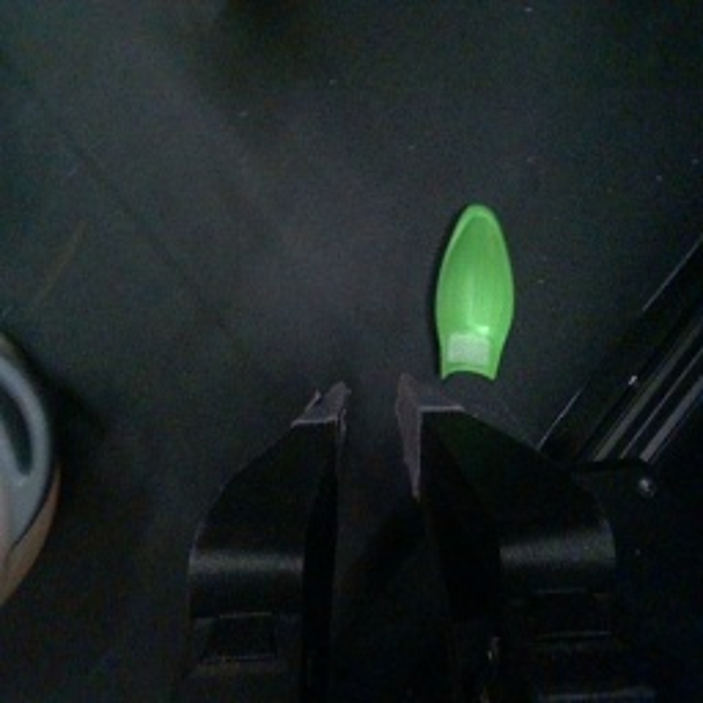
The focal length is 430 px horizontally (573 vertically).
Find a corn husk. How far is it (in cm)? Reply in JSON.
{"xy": [476, 289], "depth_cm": 18.3}
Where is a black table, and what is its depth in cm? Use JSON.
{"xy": [193, 193], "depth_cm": 17.9}
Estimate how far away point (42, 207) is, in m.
0.176
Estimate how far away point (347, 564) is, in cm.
20.1
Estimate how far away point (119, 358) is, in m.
0.183
